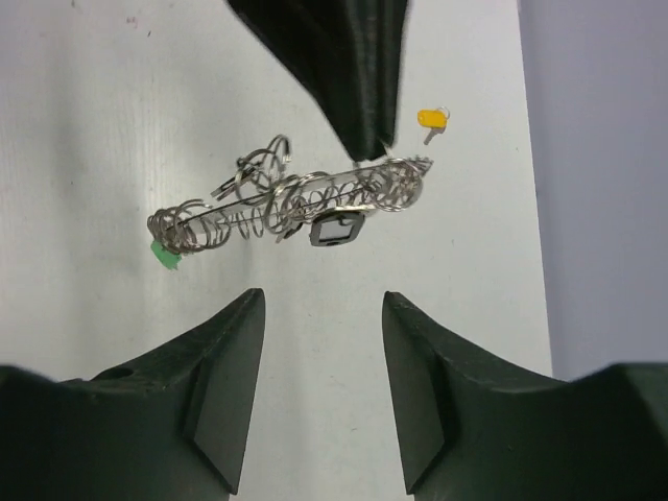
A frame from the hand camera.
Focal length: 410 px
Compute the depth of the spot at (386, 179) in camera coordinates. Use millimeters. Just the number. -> 148
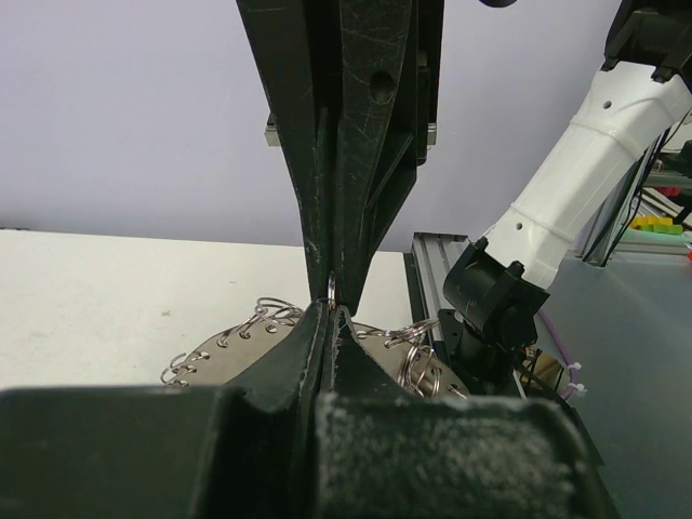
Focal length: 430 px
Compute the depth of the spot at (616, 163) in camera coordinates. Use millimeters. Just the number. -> 357
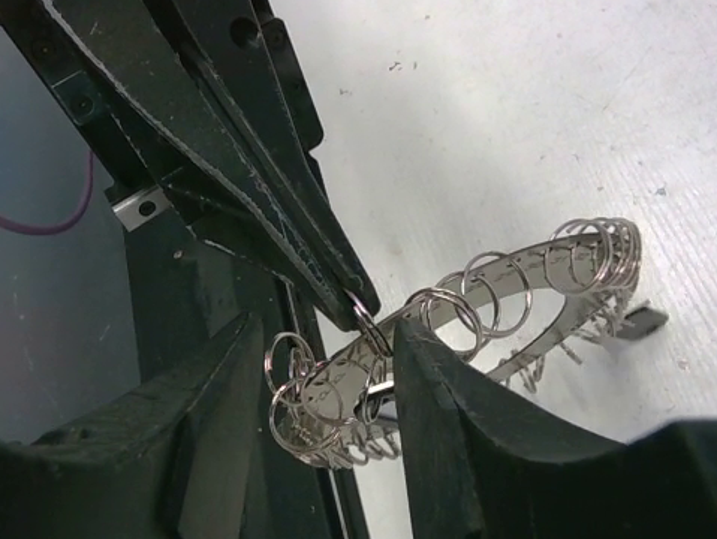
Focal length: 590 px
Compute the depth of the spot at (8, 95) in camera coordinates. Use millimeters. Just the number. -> 645
